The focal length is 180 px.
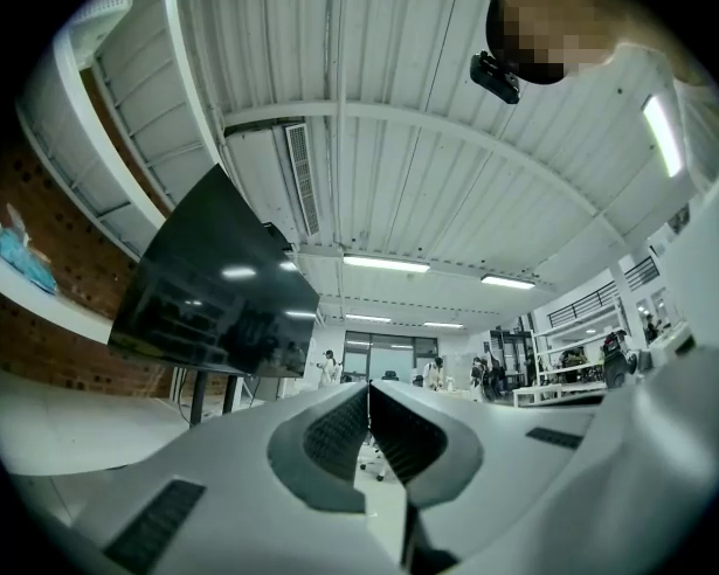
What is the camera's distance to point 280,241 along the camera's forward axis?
3.452ft

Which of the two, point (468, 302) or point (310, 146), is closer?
point (310, 146)

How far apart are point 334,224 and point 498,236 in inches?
94.93

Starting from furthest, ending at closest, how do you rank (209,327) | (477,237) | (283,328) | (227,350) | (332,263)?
(332,263)
(477,237)
(283,328)
(227,350)
(209,327)

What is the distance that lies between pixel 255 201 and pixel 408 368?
18.847 ft

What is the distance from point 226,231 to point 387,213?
1913mm

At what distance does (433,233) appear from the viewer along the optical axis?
7.609 ft

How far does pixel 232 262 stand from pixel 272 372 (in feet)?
2.209

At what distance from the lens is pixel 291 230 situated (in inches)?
82.41

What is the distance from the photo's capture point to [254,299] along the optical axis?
79.8 centimetres

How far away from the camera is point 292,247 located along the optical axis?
2.393 m

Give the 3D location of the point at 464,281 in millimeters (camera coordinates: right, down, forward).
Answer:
(2128, -141, 3239)

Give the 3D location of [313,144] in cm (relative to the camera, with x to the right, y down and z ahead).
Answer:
(-45.7, -141.5, 144.7)

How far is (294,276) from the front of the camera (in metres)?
1.163

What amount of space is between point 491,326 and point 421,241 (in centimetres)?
528.6

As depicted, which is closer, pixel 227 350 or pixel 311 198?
pixel 227 350

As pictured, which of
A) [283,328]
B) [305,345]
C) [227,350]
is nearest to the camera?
[227,350]

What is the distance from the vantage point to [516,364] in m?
4.898

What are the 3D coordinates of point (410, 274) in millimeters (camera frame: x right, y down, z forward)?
(980, -261, 3273)

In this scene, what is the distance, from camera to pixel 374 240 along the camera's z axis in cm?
260.1

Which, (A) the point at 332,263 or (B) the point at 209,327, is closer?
(B) the point at 209,327

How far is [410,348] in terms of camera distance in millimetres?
5540

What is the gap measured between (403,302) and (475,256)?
219.6 cm
